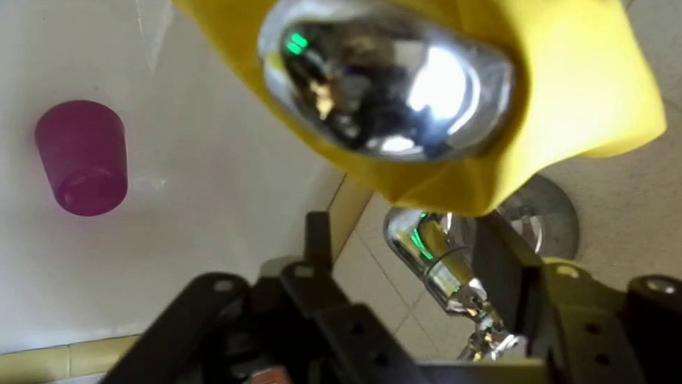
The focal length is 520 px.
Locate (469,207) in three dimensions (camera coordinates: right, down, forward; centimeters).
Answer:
(3.1, 0.4, 12.8)

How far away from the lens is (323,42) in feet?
0.31

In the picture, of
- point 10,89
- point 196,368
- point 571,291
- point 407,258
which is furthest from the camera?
point 10,89

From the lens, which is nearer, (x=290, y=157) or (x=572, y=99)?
(x=572, y=99)

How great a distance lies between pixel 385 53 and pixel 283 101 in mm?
23

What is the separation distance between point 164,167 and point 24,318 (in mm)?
194

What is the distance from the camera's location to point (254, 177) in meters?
0.50

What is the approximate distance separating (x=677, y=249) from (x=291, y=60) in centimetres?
25.1

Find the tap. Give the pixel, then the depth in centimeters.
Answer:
(381,73), 9.3 centimeters

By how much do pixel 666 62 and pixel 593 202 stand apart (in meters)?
0.08

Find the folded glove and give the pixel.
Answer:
(580, 65)

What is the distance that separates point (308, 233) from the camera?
5.73 inches

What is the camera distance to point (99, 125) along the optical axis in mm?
445

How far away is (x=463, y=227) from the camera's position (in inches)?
10.43

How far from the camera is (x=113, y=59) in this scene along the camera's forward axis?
0.44 m

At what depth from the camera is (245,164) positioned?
50.7cm

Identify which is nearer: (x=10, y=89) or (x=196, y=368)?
(x=196, y=368)

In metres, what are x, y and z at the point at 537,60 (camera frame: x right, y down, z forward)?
(0.042, -0.028, 0.114)

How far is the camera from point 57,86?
1.421ft
